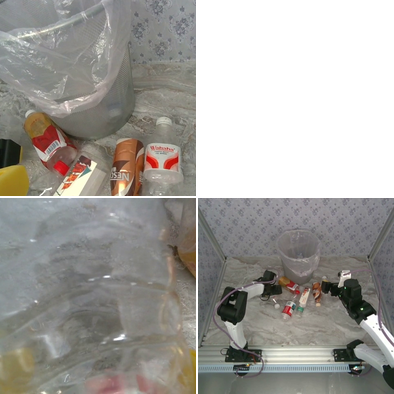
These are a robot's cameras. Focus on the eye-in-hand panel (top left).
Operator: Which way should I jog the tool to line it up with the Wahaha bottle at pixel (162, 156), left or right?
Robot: Right
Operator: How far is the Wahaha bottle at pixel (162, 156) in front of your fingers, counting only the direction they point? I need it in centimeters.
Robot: 17.1 cm
